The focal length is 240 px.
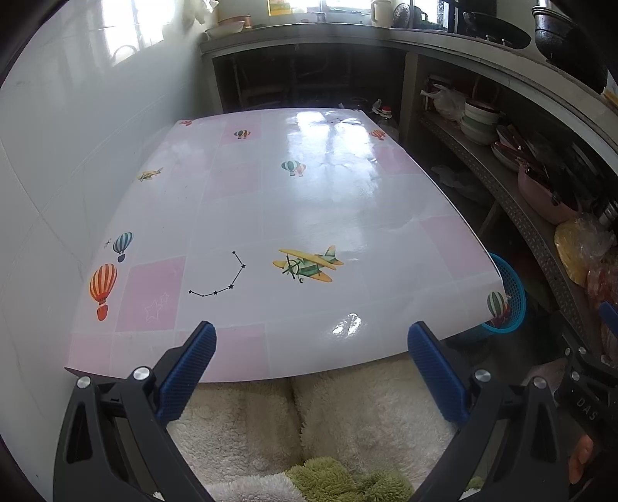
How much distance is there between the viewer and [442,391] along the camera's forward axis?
0.069 m

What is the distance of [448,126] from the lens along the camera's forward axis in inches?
30.22

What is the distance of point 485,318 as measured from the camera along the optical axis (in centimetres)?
19.7

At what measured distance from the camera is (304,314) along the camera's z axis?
0.701ft

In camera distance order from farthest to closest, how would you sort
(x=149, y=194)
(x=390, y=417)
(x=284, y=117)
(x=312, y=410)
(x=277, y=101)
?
(x=277, y=101), (x=284, y=117), (x=149, y=194), (x=312, y=410), (x=390, y=417)

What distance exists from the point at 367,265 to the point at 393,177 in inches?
7.20

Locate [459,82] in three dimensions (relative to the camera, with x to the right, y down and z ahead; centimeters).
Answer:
(72.8, -85.9, 73.1)

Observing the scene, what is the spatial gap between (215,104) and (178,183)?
3.293 feet

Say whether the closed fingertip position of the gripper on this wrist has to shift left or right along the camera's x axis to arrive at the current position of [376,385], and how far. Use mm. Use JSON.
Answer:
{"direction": "right", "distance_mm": 61}

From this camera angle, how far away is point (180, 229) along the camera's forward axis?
0.295m

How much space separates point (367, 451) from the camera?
0.158m

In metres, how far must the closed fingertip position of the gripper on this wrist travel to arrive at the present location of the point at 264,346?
0.087

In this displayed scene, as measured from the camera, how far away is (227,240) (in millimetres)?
277

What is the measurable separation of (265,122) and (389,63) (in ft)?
3.979

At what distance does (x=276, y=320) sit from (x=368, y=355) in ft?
0.289

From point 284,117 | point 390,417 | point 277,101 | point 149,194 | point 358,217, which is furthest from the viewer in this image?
point 277,101

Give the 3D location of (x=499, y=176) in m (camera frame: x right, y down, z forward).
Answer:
(0.615, -0.271, 0.550)

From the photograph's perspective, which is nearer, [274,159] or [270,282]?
[270,282]

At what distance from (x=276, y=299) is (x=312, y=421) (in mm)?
131

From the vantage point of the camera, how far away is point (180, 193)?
35.0cm

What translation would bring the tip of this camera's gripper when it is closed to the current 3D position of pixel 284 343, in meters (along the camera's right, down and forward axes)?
(-0.021, 0.038, 0.068)

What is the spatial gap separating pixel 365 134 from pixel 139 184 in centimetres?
49.1

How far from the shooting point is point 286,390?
0.222 meters

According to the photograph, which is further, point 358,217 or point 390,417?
point 358,217

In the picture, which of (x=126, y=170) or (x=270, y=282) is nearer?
(x=270, y=282)

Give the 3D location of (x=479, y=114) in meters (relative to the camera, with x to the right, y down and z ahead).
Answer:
(0.635, -0.542, 0.586)

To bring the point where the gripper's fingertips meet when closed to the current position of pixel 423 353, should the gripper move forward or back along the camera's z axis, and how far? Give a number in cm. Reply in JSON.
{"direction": "back", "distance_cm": 4.0}
